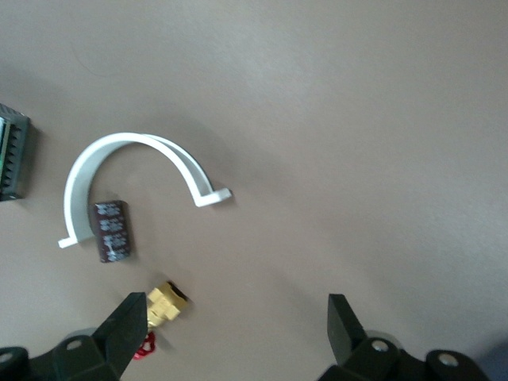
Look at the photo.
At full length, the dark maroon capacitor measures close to 2.4 in.
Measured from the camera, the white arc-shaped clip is 12.8 in away.
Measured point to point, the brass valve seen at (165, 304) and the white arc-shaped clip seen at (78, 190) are 6.0 in apart.
